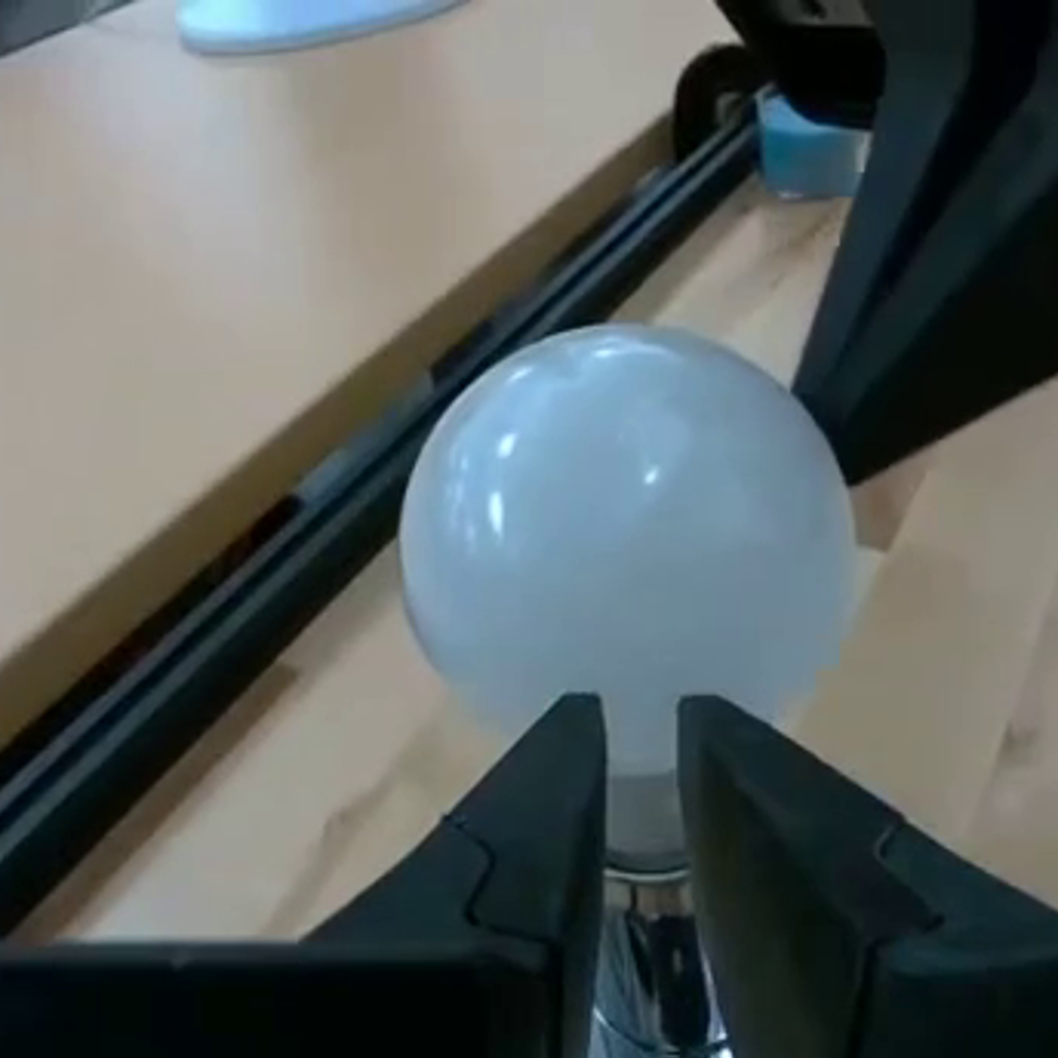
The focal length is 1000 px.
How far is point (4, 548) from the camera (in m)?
0.355
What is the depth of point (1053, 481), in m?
0.310
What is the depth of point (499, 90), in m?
0.646
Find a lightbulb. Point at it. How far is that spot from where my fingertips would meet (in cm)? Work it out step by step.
Where the fingertips would meet: at (645, 737), depth ~ 11.0 cm
Lightbulb: at (628, 509), depth ~ 11.7 cm
Forward = object depth - fingertip depth = 11.7 - 11.0 = 0.7 cm
Right of the fingertips ~ -0.1 cm
Down from the fingertips ~ -2.5 cm
Straight-line distance = sqrt(forward**2 + right**2 + down**2) = sqrt(0.7**2 + (-0.1)**2 + (-2.5)**2) = 2.6 cm
